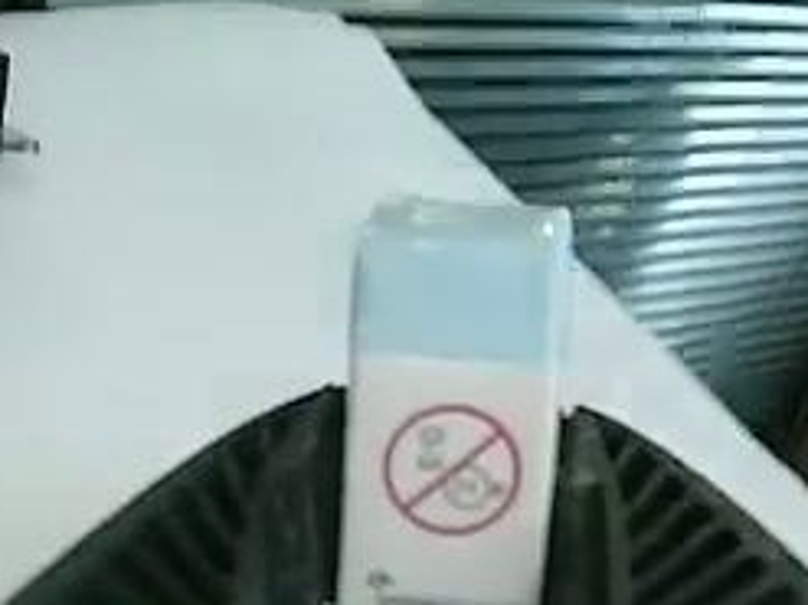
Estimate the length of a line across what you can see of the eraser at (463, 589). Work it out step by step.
Actual size ≈ 1.8 cm
Edge pixels: (337, 576), (539, 597)
Size in pixels = √((539 − 337)² + (597 − 576)²) = 203 px
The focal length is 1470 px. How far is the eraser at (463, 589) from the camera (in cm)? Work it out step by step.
Distance from the camera = focal length × actual size ÷ size in pixels = 1470 × 1.8 ÷ 203 = 13.0 cm
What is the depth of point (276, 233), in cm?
62.7
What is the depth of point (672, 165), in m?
1.096
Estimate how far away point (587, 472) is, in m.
0.128
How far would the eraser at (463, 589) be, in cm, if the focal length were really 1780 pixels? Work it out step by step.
Distance from the camera = focal length × actual size ÷ size in pixels = 1780 × 1.8 ÷ 203 = 15.8 cm
